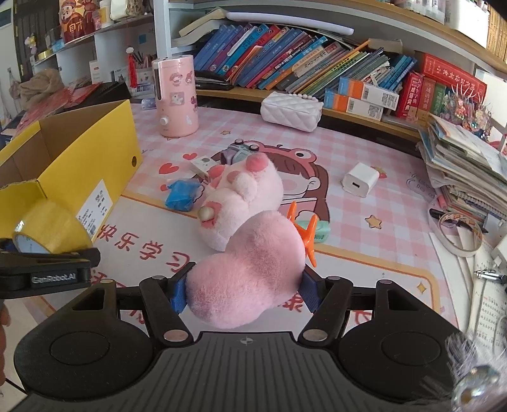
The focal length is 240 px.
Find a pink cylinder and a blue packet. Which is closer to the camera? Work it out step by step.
Pink cylinder: at (176, 98), depth ≈ 39.4 cm
Blue packet: at (180, 195), depth ≈ 28.3 cm
Comparison: 28.3 < 39.4
Answer: blue packet
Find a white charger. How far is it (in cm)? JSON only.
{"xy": [359, 183], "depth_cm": 31.5}
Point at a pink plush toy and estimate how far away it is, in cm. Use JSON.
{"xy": [253, 269], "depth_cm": 11.0}
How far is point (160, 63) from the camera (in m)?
0.34
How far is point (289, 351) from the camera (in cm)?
5.0
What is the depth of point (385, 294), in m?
0.07
